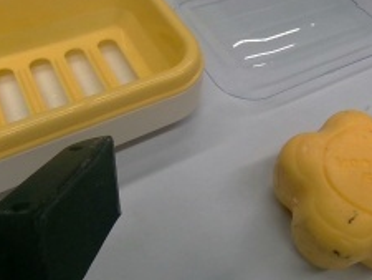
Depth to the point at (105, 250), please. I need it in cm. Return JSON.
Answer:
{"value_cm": 14.3}
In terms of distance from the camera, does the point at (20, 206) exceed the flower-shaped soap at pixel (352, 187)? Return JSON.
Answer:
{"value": false}
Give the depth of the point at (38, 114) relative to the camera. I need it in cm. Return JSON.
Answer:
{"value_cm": 13.4}
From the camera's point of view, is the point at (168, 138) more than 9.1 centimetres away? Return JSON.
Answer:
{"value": true}
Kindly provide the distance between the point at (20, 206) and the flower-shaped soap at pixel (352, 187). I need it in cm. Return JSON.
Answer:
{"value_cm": 10.2}
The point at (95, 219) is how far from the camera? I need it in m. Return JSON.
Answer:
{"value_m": 0.082}
